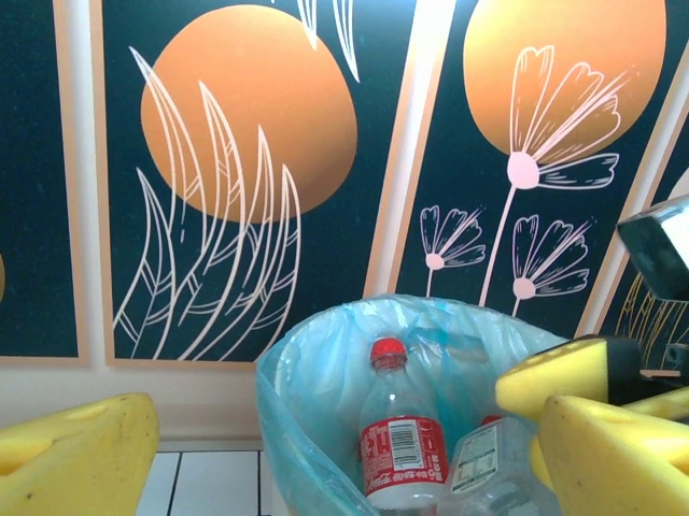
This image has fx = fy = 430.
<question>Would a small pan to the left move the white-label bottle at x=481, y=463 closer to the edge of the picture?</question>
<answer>Yes.</answer>
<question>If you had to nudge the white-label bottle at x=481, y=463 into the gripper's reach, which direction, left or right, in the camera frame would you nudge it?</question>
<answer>Left.</answer>
